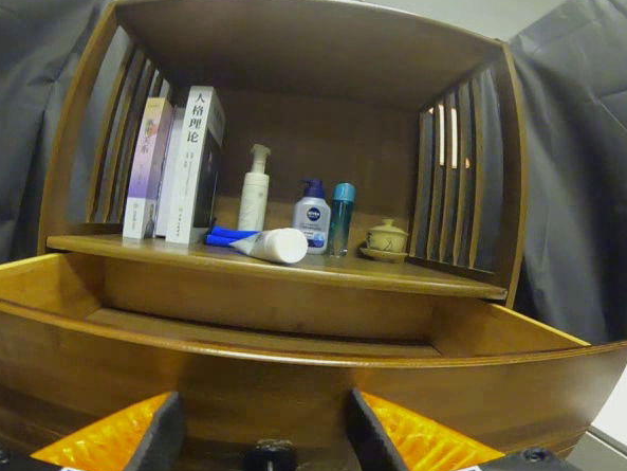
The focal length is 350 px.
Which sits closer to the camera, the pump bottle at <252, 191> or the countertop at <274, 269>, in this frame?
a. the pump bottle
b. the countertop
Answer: b
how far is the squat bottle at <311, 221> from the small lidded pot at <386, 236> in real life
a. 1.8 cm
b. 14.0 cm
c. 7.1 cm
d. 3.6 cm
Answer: b
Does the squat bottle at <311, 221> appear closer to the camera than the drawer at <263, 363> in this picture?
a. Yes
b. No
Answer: b
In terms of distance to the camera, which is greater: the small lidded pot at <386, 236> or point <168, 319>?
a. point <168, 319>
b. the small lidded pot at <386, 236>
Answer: b
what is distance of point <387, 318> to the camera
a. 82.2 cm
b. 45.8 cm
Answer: b
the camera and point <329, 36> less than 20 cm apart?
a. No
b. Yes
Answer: a
